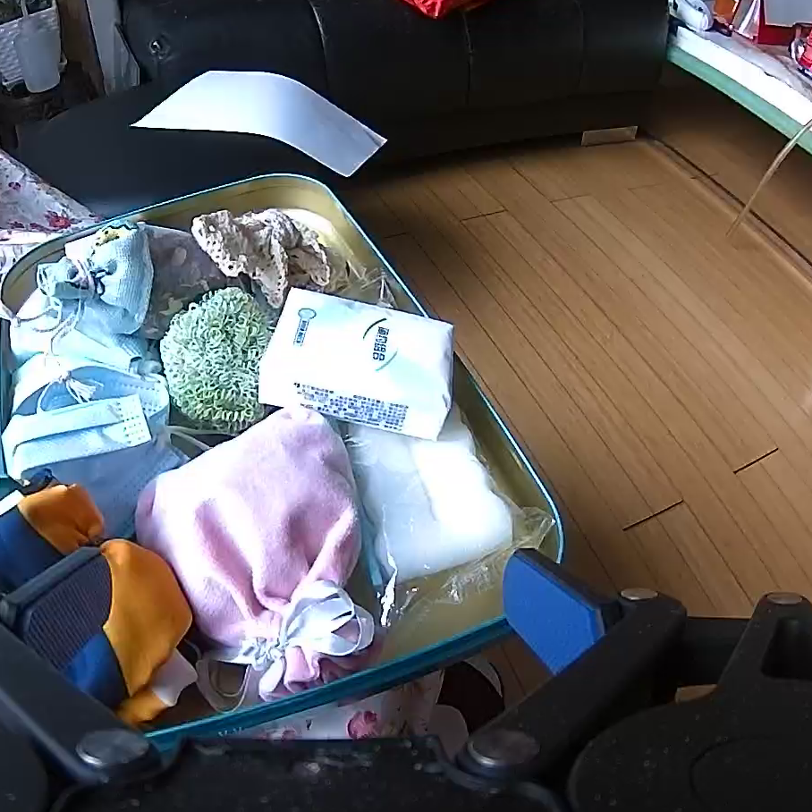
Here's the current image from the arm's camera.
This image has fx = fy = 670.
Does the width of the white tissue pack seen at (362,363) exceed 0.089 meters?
No.
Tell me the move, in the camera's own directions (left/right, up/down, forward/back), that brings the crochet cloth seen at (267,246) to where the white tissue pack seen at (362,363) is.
Right: 0.040 meters; down: 0.059 meters; back: 0.062 meters.
